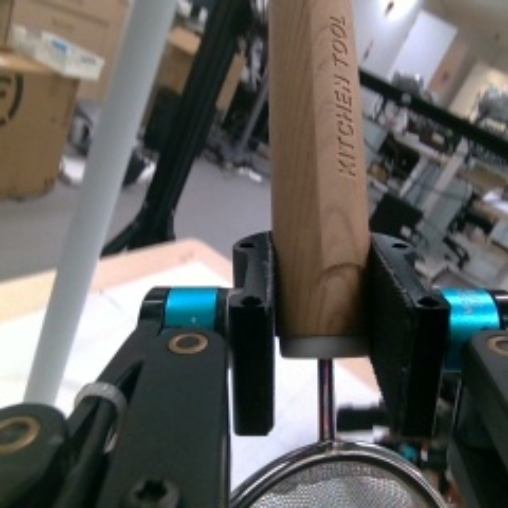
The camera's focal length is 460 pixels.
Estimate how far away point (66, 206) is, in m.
1.964
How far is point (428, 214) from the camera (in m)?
3.211
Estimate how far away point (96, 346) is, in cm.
47.5
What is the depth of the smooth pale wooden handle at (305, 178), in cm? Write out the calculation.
True size ≈ 1.8 cm
Edge pixels: (273, 180), (364, 176)
Size in pixels = √((364 − 273)² + (180 − 176)²) = 91 px
Depth = focal length × true size ÷ size in pixels = 460 × 1.8 ÷ 91 = 9.1 cm
